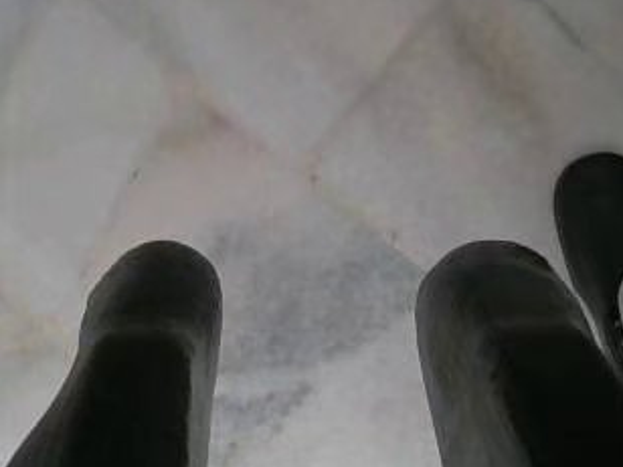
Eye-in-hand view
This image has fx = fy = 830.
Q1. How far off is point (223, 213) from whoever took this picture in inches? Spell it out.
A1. Twenty-five inches.

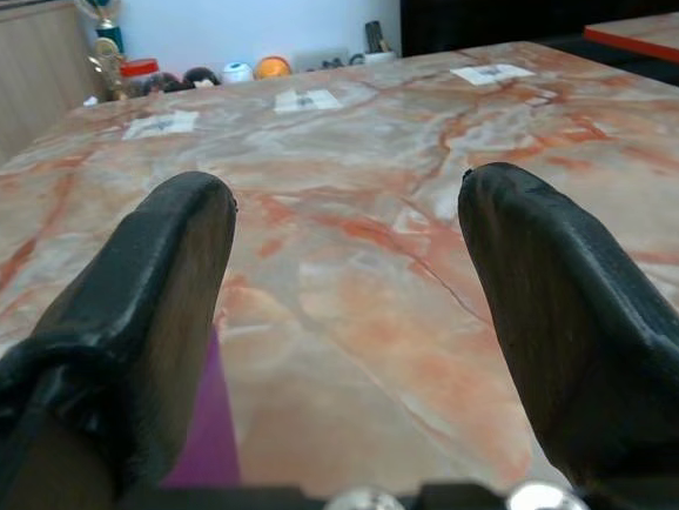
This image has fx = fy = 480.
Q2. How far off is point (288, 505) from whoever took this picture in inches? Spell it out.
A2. Two inches.

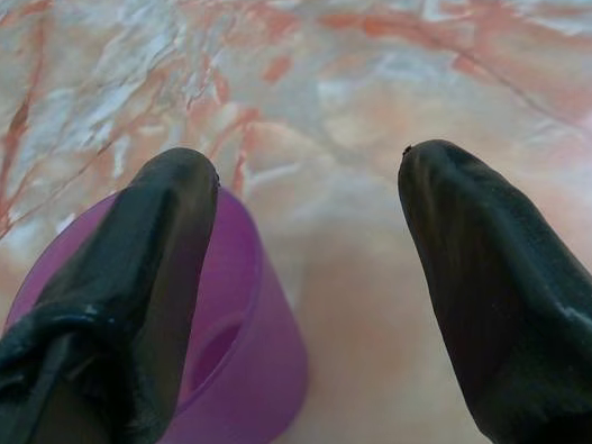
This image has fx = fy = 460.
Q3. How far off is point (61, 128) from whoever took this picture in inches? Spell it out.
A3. Thirteen inches.

